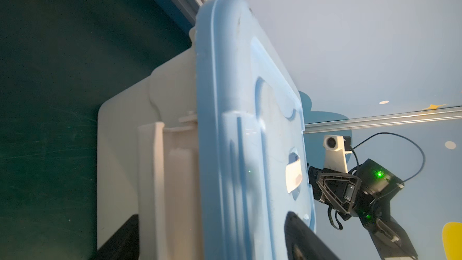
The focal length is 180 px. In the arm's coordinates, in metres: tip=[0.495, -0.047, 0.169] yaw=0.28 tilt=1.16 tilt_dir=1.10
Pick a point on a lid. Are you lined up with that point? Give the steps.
Lid: at (250, 121)
Going straight down, the gripper lands at: (211, 221)
Offset right in the picture ≈ -0.005 m (as if seen from straight overhead; perspective puts the point's pixel right of the landing spot)
Offset up in the picture ≈ 0.046 m
Picture right, in the arm's axes = (cos(yaw), sin(yaw)) = (cos(0.28), sin(0.28)) = (0.961, 0.276)
Picture up, in the arm's axes = (-sin(yaw), cos(yaw)) = (-0.276, 0.961)
Move = offset right · picture right + offset up · picture up = -0.005 · (0.961, 0.276) + 0.046 · (-0.276, 0.961) = (-0.018, 0.043) m
Goal = tip + move = (0.495, -0.047) + (-0.018, 0.043) = (0.477, -0.004) m
Length of the move = √((-0.018)² + 0.043²) = 0.047 m
Lined up (within 0.02 m)? 0.047 ≥ 0.02, so no
